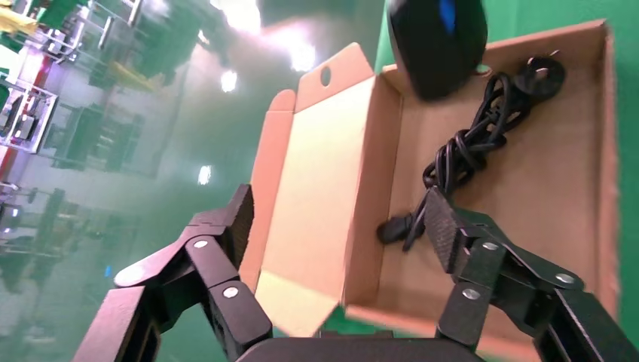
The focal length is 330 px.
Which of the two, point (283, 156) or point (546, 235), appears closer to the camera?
point (546, 235)

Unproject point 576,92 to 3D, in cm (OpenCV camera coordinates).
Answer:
(20.7, -7.5, 26.2)

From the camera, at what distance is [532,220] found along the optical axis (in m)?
0.262

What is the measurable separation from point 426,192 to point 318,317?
16.5cm

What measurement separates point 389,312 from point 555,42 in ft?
0.834

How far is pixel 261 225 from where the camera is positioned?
0.475 m

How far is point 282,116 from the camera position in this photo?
0.505 m

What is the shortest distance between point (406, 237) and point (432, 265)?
34 mm

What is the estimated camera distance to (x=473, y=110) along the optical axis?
31.0 centimetres

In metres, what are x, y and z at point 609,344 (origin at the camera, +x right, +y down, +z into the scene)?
(0.069, 0.038, 0.078)

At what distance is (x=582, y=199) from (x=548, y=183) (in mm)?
25

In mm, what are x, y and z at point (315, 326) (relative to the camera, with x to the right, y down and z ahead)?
(-5, 143, 330)

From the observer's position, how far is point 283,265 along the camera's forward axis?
418 mm

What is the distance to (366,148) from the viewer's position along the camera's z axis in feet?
1.086

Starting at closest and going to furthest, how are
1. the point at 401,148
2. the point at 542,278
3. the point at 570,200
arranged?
the point at 542,278 < the point at 570,200 < the point at 401,148

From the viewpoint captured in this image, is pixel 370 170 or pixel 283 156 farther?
pixel 283 156

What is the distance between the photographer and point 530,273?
10.3cm

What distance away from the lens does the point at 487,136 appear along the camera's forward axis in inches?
11.10

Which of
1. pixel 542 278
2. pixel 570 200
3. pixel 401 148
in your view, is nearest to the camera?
pixel 542 278

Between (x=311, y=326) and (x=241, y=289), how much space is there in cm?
26.6

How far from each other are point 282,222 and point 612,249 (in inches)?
13.32

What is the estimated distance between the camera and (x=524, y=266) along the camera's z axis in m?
0.106

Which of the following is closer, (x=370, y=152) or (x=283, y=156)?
(x=370, y=152)
